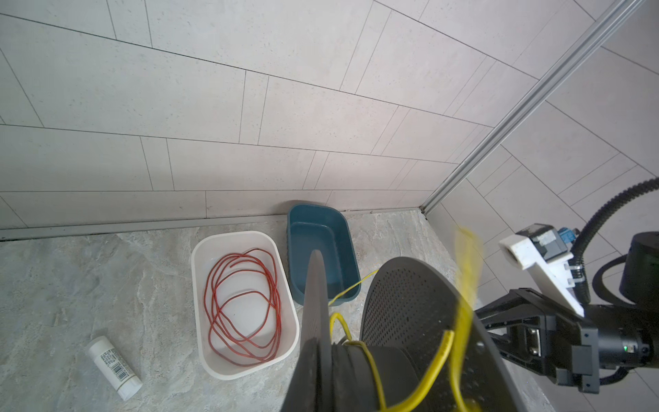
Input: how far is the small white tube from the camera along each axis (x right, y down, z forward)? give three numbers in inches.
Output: (-10.8, 8.7, 13.0)
